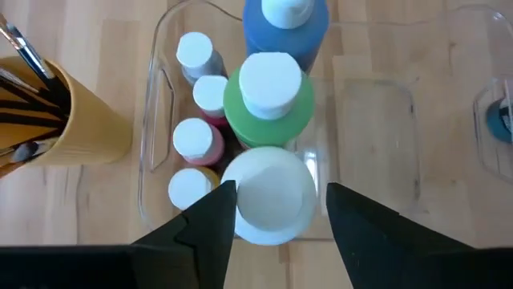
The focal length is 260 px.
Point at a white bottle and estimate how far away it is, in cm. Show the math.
Pixel: (272, 200)
Endpoints: (257, 148), (285, 241)
Size in pixels = sqrt((285 - 257)**2 + (241 - 148)**2) = 97 px
True size ~ 4.5 cm
Distance = focal length * true size / size in pixels = 260 * 4.5 / 97 = 12.1 cm
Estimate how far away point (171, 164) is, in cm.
27.5
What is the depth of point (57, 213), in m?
0.268
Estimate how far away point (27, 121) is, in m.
0.198
